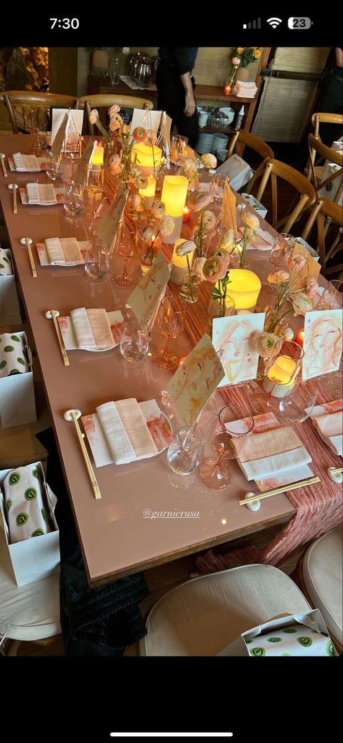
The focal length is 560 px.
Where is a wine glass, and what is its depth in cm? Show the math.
Position in the image: (224, 446)
Opposite edges: (209, 487), (239, 405)
Span in the image = sqrt((239 - 209)^2 + (487 - 405)^2) = 87 px
Real span: about 17.0 cm
Distance = focal length * real span / span in the image = 560 * 17.0 / 87 = 109.4 cm
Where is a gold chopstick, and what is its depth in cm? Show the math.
Position in the image: (86, 458)
Opposite edges: (72, 410), (98, 499)
Span in the image = sqrt((98 - 72)^2 + (499 - 410)^2) = 93 px
Real span: about 16.2 cm
Distance = focal length * real span / span in the image = 560 * 16.2 / 93 = 97.5 cm
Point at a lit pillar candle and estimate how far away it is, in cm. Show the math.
Position in the image: (174, 202)
Opposite edges: (174, 241), (175, 175)
Span in the image = sqrt((175 - 174)^2 + (241 - 175)^2) = 66 px
Real span: about 18.5 cm
Distance = focal length * real span / span in the image = 560 * 18.5 / 66 = 157.0 cm
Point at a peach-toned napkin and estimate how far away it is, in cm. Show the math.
Position in the image: (269, 452)
Opposite edges: (236, 456), (305, 449)
Span in the image = sqrt((305 - 236)^2 + (456 - 449)^2) = 69 px
Real span: about 13.5 cm
Distance = focal length * real span / span in the image = 560 * 13.5 / 69 = 109.6 cm
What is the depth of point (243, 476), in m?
1.04
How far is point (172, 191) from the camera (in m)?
1.53
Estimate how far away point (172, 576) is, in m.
1.48
